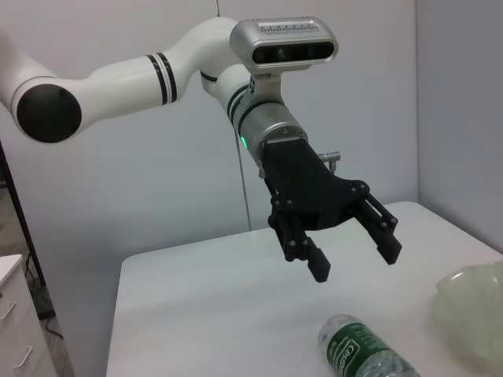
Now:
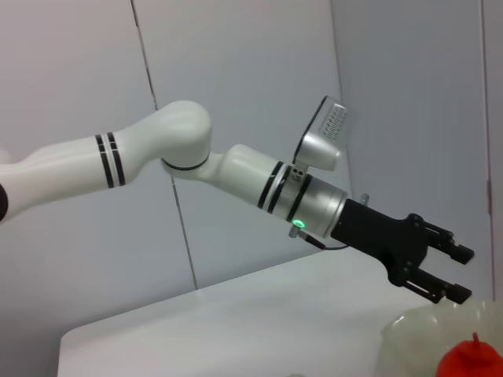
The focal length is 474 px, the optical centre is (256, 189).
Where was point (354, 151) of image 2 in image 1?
[425, 103]
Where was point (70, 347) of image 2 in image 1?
[130, 271]
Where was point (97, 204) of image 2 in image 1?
[162, 139]
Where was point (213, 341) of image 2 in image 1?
[264, 278]
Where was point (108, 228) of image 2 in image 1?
[170, 163]
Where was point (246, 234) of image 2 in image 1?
hidden
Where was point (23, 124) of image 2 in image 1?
[96, 53]
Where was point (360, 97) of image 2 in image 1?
[439, 44]
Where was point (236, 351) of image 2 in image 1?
[286, 290]
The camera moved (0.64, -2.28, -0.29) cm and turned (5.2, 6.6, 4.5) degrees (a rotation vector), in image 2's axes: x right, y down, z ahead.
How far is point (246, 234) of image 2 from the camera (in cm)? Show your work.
Match in image 1: hidden, so can't triangulate
Depth ≈ 96.6 cm
